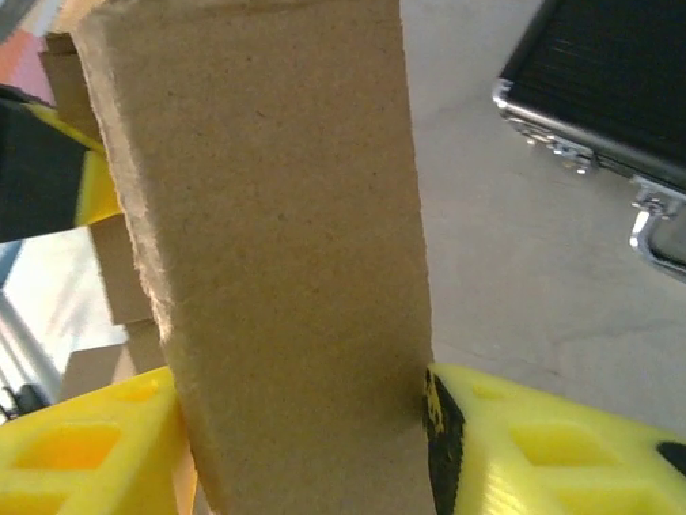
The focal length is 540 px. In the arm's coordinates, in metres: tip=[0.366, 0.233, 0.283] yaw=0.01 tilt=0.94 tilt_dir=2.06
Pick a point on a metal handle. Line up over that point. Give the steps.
Metal handle: pixel (660, 203)
Where the gripper would land: (311, 392)
Gap right in the picture ~ 0.067 m
Gap up in the picture ~ 0.086 m
Picture right, in the arm's axes = (cos(yaw), sin(yaw)) = (cos(0.01), sin(0.01)) = (1.000, 0.010)
Picture up, in the arm's axes = (-sin(yaw), cos(yaw)) = (-0.010, 1.000)
Move = gap right * picture right + gap up * picture up = 0.067 * (1.000, 0.010) + 0.086 * (-0.010, 1.000) = (0.066, 0.087) m
New position = tip + move = (0.366, 0.233) + (0.066, 0.087) = (0.432, 0.320) m
Length of the move = sqrt(0.066**2 + 0.087**2) = 0.109 m
Lined up already (within 0.02 m)? 0.109 >= 0.02, so no
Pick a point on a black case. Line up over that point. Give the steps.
Black case: pixel (622, 76)
Where the gripper would land: (311, 392)
Gap right in the picture ~ 0.062 m
Gap up in the picture ~ 0.144 m
Picture right, in the arm's axes = (cos(yaw), sin(yaw)) = (cos(0.01), sin(0.01)) = (1.000, 0.010)
Picture up, in the arm's axes = (-sin(yaw), cos(yaw)) = (-0.010, 1.000)
Move = gap right * picture right + gap up * picture up = 0.062 * (1.000, 0.010) + 0.144 * (-0.010, 1.000) = (0.061, 0.145) m
New position = tip + move = (0.366, 0.233) + (0.061, 0.145) = (0.427, 0.378) m
Length of the move = sqrt(0.061**2 + 0.145**2) = 0.157 m
Lined up already (within 0.02 m)? 0.157 >= 0.02, so no
